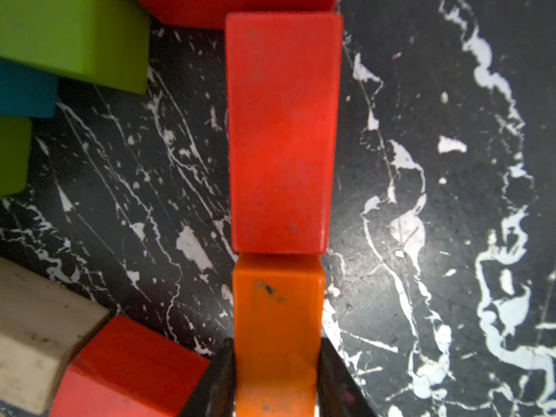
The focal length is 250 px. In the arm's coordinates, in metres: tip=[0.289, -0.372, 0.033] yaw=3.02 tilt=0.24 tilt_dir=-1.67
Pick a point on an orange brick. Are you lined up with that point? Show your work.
Orange brick: at (278, 321)
Where the gripper would land: (278, 353)
Gap right in the picture: about -0.001 m
Gap up in the picture: about 0.022 m
Picture right, in the arm's axes = (cos(yaw), sin(yaw)) = (cos(3.02), sin(3.02)) = (-0.993, 0.121)
Picture up, in the arm's axes = (-sin(yaw), cos(yaw)) = (-0.121, -0.993)
Move = gap right * picture right + gap up * picture up = -0.001 * (-0.993, 0.121) + 0.022 * (-0.121, -0.993) = (-0.002, -0.022) m
Target = tip + move = (0.289, -0.372) + (-0.002, -0.022) = (0.287, -0.394) m
Length of the move = sqrt((-0.002)^2 + (-0.022)^2) = 0.022 m
Lined up (within 0.02 m)? 0.022 >= 0.02, so no
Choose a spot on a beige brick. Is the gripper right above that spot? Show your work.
Beige brick: at (2, 325)
Where the gripper would land: (278, 353)
Gap right in the picture: about -0.102 m
Gap up in the picture: about 0.014 m
Picture right, in the arm's axes = (cos(yaw), sin(yaw)) = (cos(3.02), sin(3.02)) = (-0.993, 0.121)
Picture up, in the arm's axes = (-sin(yaw), cos(yaw)) = (-0.121, -0.993)
Move = gap right * picture right + gap up * picture up = -0.102 * (-0.993, 0.121) + 0.014 * (-0.121, -0.993) = (0.100, -0.026) m
Target = tip + move = (0.289, -0.372) + (0.100, -0.026) = (0.389, -0.398) m
Length of the move = sqrt(0.100^2 + (-0.026)^2) = 0.103 m
Lined up (within 0.02 m)? 0.103 >= 0.02, so no
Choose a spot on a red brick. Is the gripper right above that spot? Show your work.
Red brick: at (282, 131)
Where the gripper would land: (278, 353)
Gap right in the picture: about 0.001 m
Gap up in the picture: about 0.077 m
Picture right, in the arm's axes = (cos(yaw), sin(yaw)) = (cos(3.02), sin(3.02)) = (-0.993, 0.121)
Picture up, in the arm's axes = (-sin(yaw), cos(yaw)) = (-0.121, -0.993)
Move = gap right * picture right + gap up * picture up = 0.001 * (-0.993, 0.121) + 0.077 * (-0.121, -0.993) = (-0.010, -0.076) m
Target = tip + move = (0.289, -0.372) + (-0.010, -0.076) = (0.279, -0.448) m
Length of the move = sqrt((-0.010)^2 + (-0.076)^2) = 0.077 m
Lined up (within 0.02 m)? 0.077 >= 0.02, so no
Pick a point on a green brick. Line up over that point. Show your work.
Green brick: at (63, 40)
Where the gripper would land: (278, 353)
Gap right in the picture: about -0.054 m
Gap up in the picture: about 0.097 m
Picture right, in the arm's axes = (cos(yaw), sin(yaw)) = (cos(3.02), sin(3.02)) = (-0.993, 0.121)
Picture up, in the arm's axes = (-sin(yaw), cos(yaw)) = (-0.121, -0.993)
Move = gap right * picture right + gap up * picture up = -0.054 * (-0.993, 0.121) + 0.097 * (-0.121, -0.993) = (0.042, -0.103) m
Target = tip + move = (0.289, -0.372) + (0.042, -0.103) = (0.331, -0.475) m
Length of the move = sqrt(0.042^2 + (-0.103)^2) = 0.111 m
Lined up before moving (within 0.02 m)? 0.111 >= 0.02, so no
